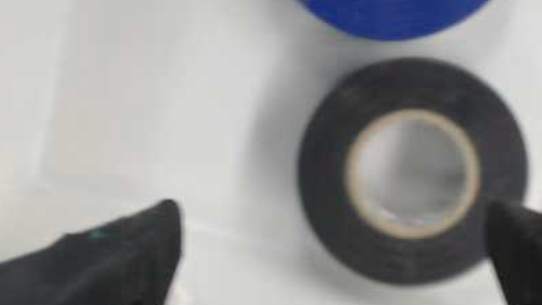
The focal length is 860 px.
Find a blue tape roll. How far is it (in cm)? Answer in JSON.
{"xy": [368, 0], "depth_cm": 23.5}
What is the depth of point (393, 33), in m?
0.238
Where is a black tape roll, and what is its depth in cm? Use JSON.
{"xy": [440, 93], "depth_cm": 23.4}
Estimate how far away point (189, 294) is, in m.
0.266
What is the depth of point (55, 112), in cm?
26.5
